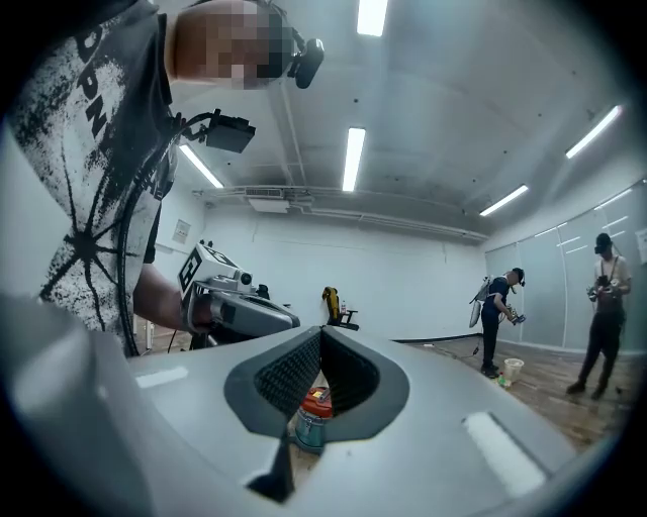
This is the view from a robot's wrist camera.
(1) Between the point at (356, 223) and the point at (387, 309), which is nearer the lens? Reply in plain English.
Solution: Of the point at (387, 309) and the point at (356, 223), the lower depth value goes to the point at (387, 309).
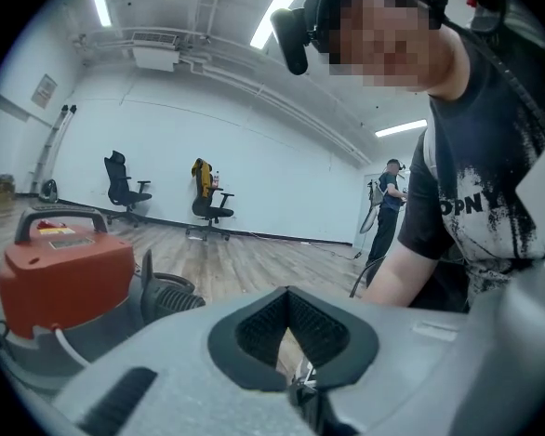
(2) Between the point at (231, 226) and the point at (236, 292), which is nearer the lens? Reply in plain English.
Solution: Of the point at (236, 292) and the point at (231, 226), the lower depth value goes to the point at (236, 292).
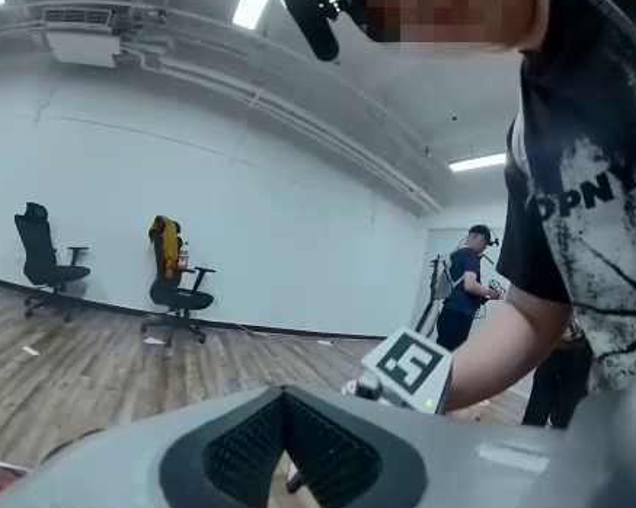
(3) Between the point at (447, 237) and the point at (201, 211), which is nearer the lens? Reply in plain English.
Solution: Of the point at (201, 211) and the point at (447, 237), the lower depth value goes to the point at (201, 211).
